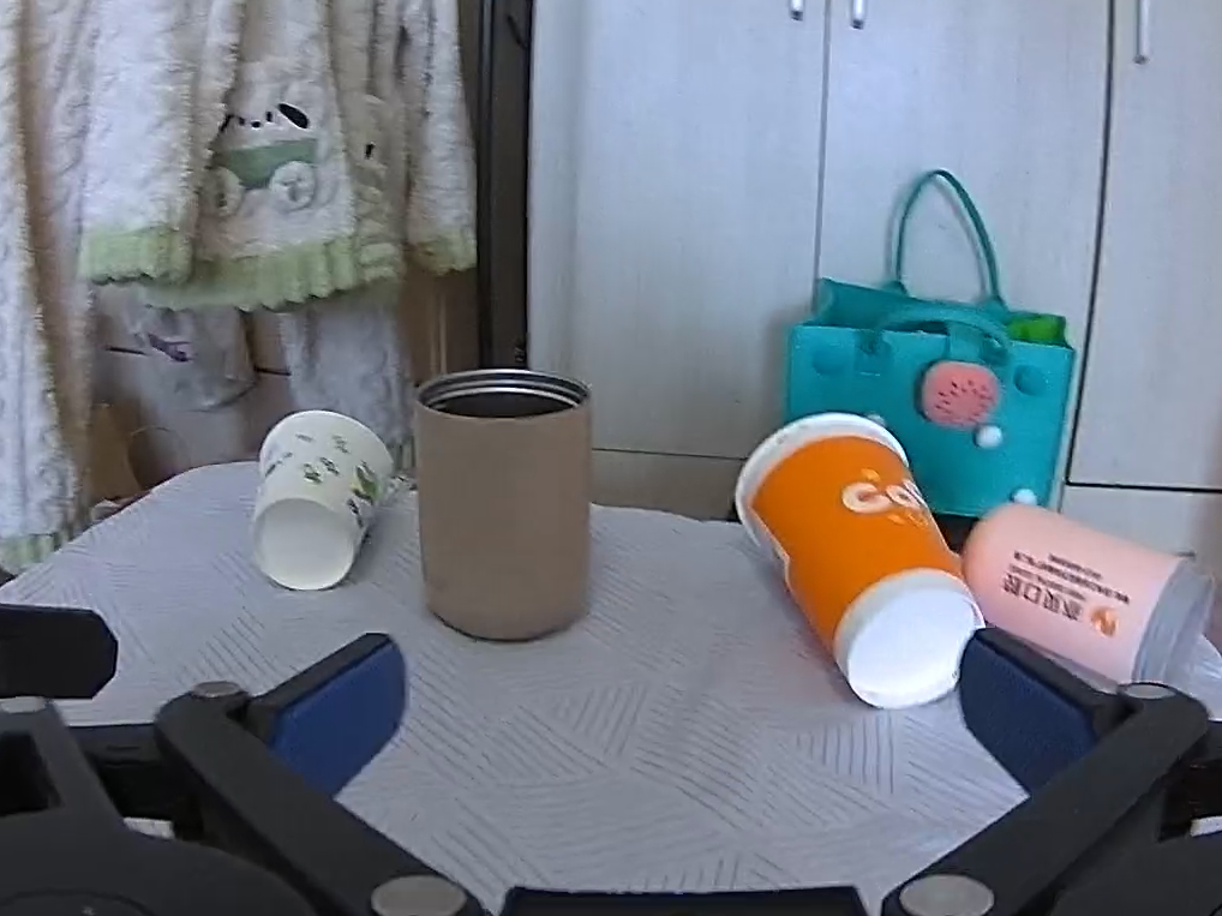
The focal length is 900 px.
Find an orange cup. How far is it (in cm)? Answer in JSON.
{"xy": [832, 500], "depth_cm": 38.5}
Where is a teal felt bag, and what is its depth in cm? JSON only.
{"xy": [971, 385], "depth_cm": 85.1}
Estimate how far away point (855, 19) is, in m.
0.958
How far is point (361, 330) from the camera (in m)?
1.122
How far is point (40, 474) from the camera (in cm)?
82.8
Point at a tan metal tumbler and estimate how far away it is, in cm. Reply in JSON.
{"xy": [498, 439], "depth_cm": 34.5}
